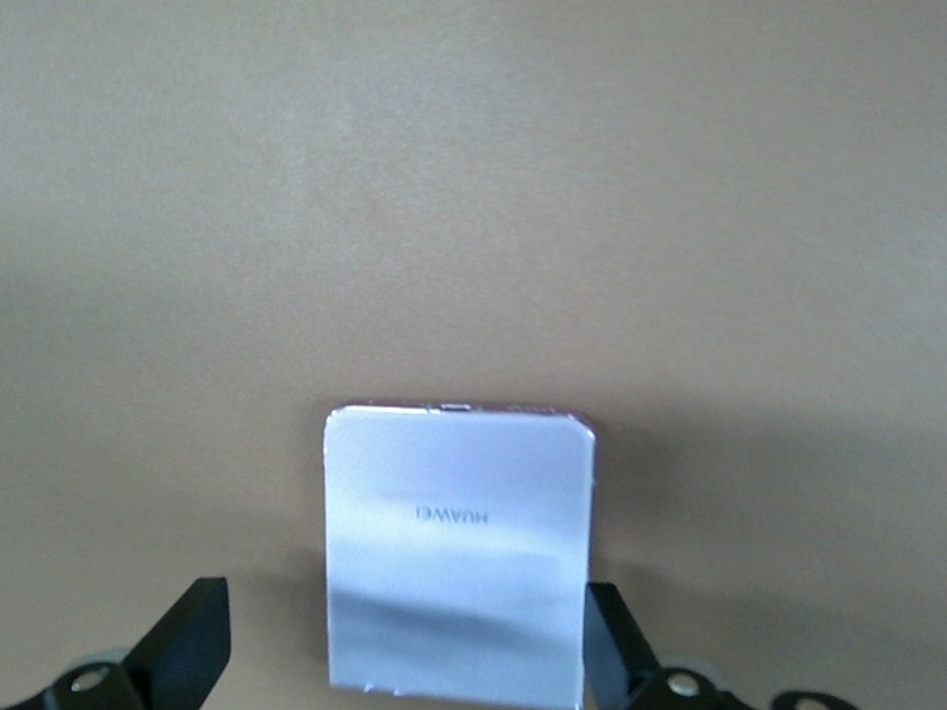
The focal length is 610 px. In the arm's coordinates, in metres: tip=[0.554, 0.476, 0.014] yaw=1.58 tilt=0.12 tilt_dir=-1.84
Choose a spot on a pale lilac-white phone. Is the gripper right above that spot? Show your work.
Pale lilac-white phone: at (459, 557)
Where the gripper would land: (415, 587)
Gap right in the picture ≈ 0.012 m
Gap up in the picture ≈ 0.010 m
Picture right, in the arm's axes = (cos(yaw), sin(yaw)) = (cos(1.58), sin(1.58)) = (-0.009, 1.000)
Picture up, in the arm's axes = (-sin(yaw), cos(yaw)) = (-1.000, -0.009)
Move = gap right * picture right + gap up * picture up = 0.012 * (-0.009, 1.000) + 0.010 * (-1.000, -0.009) = (-0.010, 0.012) m
Target = tip + move = (0.554, 0.476) + (-0.010, 0.012) = (0.544, 0.488) m
Length of the move = sqrt((-0.010)^2 + 0.012^2) = 0.016 m
Lined up (within 0.02 m)? 0.016 < 0.02, so yes
